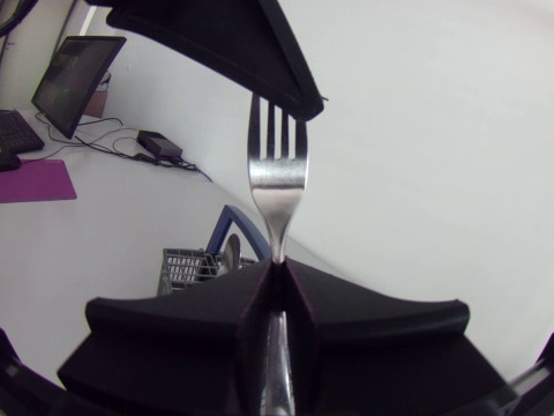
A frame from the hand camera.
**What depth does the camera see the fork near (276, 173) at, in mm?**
Around 99 mm.

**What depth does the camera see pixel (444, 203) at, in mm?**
Around 488 mm.

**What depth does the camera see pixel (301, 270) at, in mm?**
Around 84 mm.

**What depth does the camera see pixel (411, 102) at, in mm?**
Around 513 mm.

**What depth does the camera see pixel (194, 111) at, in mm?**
Around 755 mm.

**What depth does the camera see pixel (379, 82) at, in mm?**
Around 545 mm.

